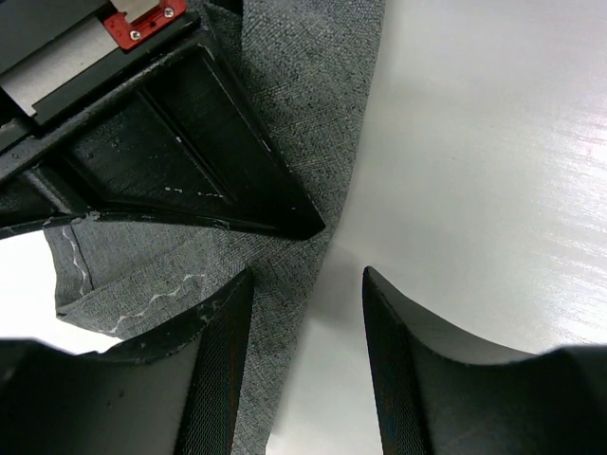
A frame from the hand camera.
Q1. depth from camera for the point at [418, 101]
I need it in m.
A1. 0.134 m

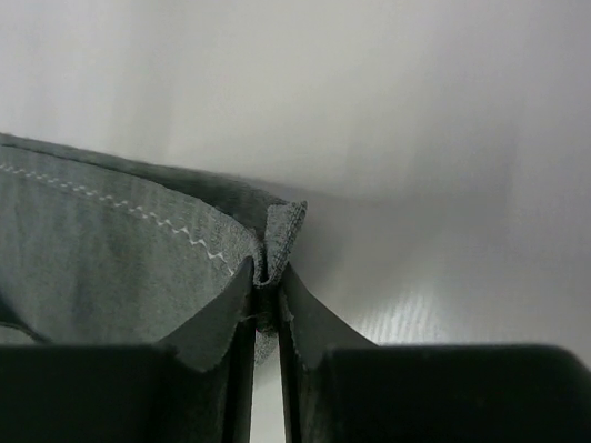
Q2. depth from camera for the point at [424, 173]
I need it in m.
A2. 0.178 m

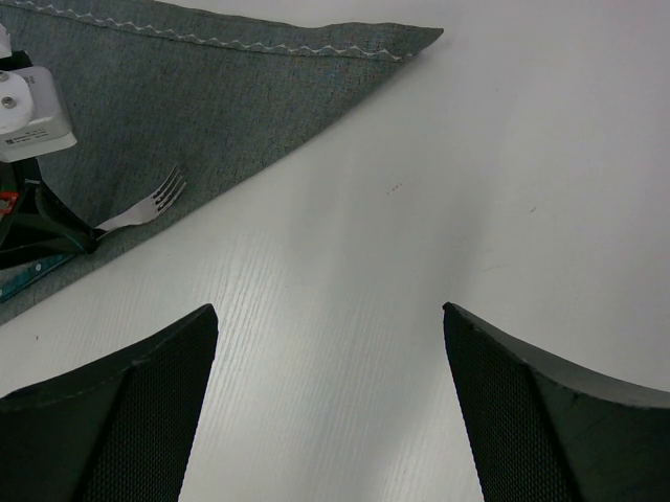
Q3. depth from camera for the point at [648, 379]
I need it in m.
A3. 0.288 m

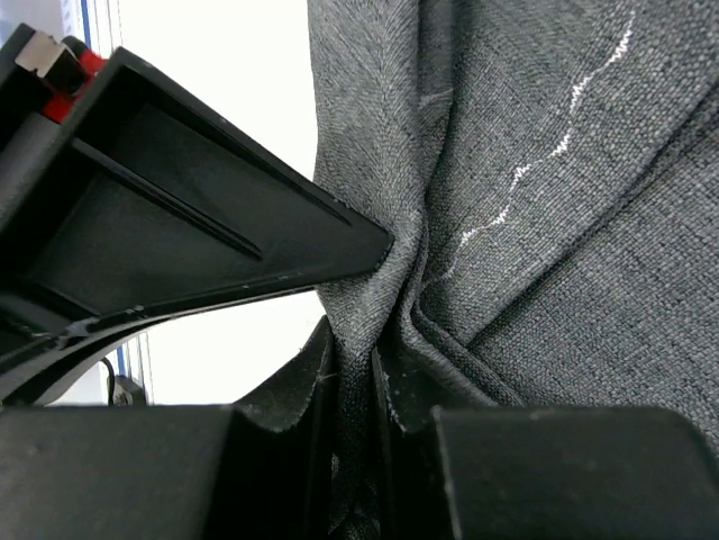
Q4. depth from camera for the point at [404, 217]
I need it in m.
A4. 0.128 m

